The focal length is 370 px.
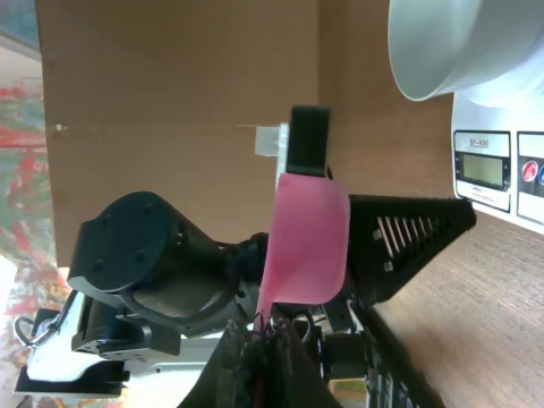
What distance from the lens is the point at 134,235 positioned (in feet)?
0.622

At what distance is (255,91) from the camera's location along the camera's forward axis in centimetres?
98.5

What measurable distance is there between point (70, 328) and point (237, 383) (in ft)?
1.041

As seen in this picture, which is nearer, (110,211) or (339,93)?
(110,211)

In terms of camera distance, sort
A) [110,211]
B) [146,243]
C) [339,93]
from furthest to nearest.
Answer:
[339,93] → [110,211] → [146,243]

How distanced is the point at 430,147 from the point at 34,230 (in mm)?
2610

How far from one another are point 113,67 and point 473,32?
0.984 m

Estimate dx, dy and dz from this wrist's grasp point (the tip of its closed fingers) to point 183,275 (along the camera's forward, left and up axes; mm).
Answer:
(99, 46, -3)

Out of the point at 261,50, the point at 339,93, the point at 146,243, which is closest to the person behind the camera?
the point at 146,243

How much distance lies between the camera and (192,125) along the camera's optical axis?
3.258 ft

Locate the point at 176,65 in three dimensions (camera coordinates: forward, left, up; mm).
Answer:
(969, 254, 368)

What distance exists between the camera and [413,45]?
26.9 centimetres

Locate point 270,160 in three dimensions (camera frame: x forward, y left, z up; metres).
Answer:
(1.017, 0.005, 0.120)

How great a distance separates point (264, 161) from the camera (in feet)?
3.336

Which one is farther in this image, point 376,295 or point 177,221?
point 376,295

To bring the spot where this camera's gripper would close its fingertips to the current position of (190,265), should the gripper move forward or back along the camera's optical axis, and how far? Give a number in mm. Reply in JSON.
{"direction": "forward", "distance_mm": 102}

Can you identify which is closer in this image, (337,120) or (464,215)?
(464,215)

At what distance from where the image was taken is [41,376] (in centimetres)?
36.9

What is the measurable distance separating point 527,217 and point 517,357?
111 mm

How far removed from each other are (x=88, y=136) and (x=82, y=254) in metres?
0.908

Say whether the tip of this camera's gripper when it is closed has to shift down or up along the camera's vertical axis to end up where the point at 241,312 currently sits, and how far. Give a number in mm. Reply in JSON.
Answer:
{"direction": "down", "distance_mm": 35}

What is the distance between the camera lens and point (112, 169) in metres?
1.001

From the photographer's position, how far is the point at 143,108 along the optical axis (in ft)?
3.222

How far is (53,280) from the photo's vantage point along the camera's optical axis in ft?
7.894

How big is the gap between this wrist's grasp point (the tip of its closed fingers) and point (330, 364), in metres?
0.459

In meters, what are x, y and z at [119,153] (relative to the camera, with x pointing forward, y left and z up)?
(0.996, 0.416, 0.138)

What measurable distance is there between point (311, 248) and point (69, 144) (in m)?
1.060
